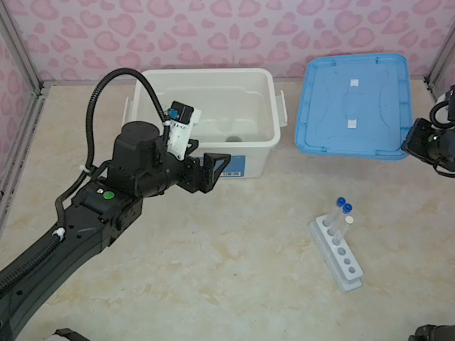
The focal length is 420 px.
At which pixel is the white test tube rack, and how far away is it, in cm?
(349, 275), 82.7 cm
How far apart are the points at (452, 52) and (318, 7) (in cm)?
41.0
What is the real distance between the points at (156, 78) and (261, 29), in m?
0.329
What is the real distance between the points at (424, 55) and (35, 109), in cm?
113.3
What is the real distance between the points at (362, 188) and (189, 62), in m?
0.581
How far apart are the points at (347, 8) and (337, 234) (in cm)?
58.0
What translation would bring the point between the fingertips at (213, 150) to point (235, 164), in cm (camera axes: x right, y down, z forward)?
4.9, 4.4, 16.0
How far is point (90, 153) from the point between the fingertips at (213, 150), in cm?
24.1
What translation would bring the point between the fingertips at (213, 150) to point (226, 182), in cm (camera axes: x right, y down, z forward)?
3.2, 9.5, 22.3
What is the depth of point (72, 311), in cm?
83.1
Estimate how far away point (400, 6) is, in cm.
108.2
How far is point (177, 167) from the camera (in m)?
0.689
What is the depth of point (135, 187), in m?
0.608
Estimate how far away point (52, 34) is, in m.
1.135
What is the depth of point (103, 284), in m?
0.862
